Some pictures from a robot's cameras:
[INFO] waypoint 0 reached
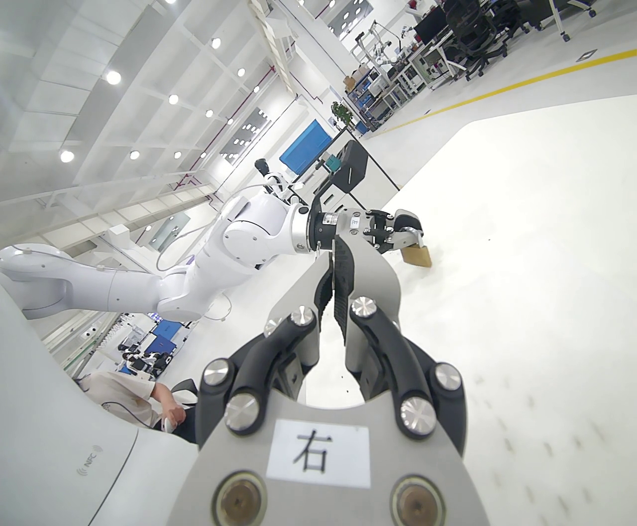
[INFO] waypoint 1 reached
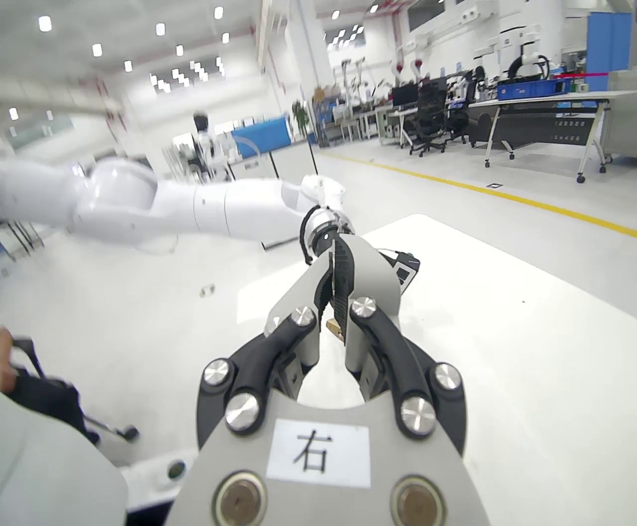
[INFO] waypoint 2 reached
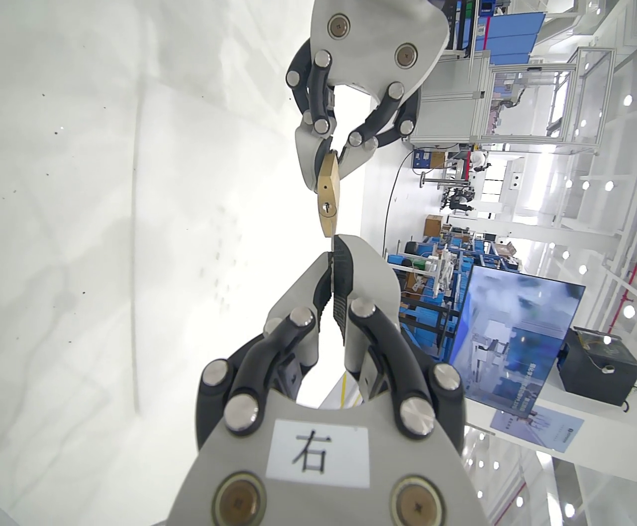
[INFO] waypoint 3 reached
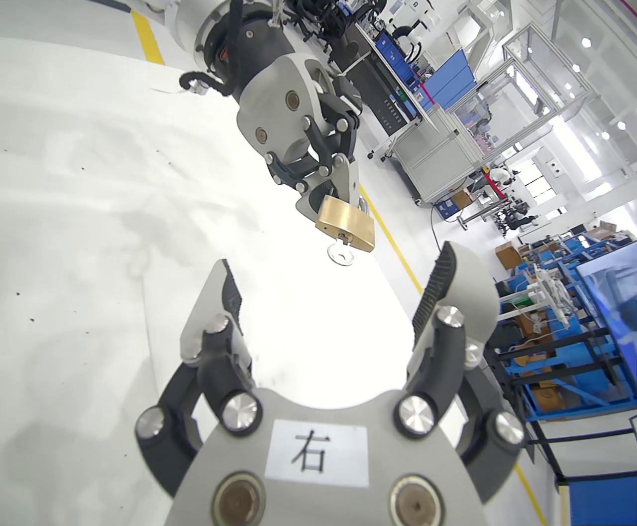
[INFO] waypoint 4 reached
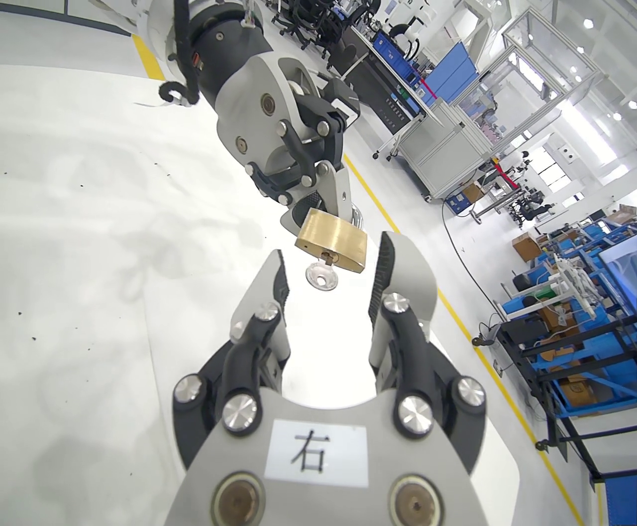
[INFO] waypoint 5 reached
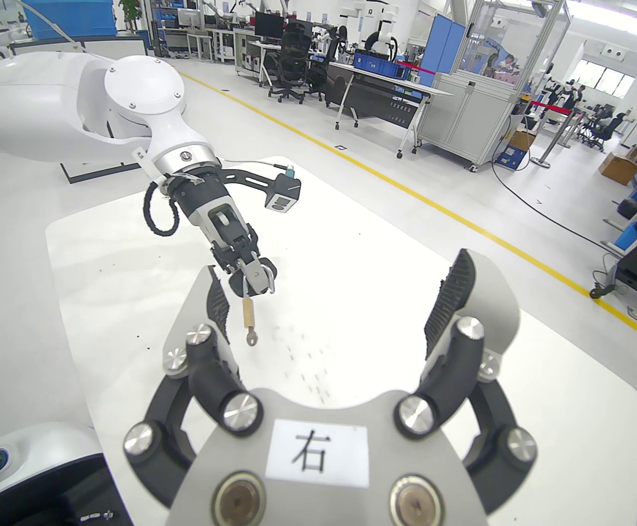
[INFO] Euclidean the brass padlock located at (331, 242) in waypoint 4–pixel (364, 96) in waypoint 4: 11.2 ft
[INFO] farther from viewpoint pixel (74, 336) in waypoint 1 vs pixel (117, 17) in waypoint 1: pixel (117, 17) in waypoint 1
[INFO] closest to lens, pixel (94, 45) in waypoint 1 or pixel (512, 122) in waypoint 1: pixel (512, 122) in waypoint 1
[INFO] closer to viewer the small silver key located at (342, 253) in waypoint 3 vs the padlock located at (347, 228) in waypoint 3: the padlock
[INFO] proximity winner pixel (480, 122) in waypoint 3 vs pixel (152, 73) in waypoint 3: pixel (152, 73) in waypoint 3
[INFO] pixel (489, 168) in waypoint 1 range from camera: 9.0 ft
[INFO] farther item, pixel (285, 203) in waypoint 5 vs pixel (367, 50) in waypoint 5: pixel (367, 50) in waypoint 5
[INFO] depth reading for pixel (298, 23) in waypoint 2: 0.9 ft
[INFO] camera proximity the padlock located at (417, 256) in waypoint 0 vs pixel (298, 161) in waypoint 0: the padlock located at (417, 256) in waypoint 0
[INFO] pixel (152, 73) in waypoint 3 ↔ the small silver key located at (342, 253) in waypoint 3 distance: 1.6 ft
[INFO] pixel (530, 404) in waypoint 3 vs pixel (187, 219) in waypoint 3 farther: pixel (530, 404) in waypoint 3
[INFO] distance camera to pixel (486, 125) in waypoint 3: 8.9 ft
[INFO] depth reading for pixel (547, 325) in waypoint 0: 0.6 ft
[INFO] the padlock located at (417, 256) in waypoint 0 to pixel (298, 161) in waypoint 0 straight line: 7.1 ft
